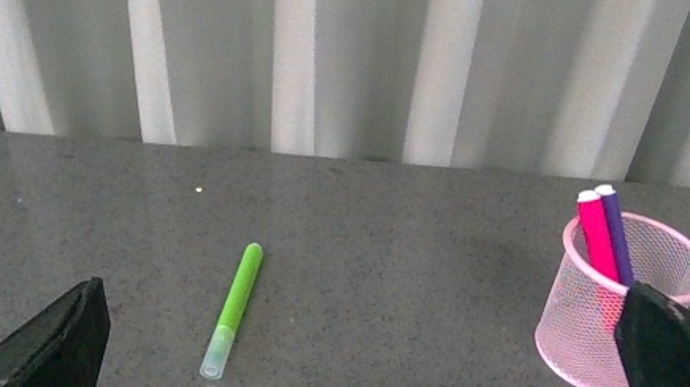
* **the green marker seen at 216,354 left-right offset from the jaws:** 66 millimeters left
* **Up/down to aim the fingers at the green marker seen at 216,354 (camera frame):** down
* **the pink pen seen at 590,205 L/R of the jaws:** right
* **axial distance tip to the pink pen seen at 590,205:** 274 millimeters
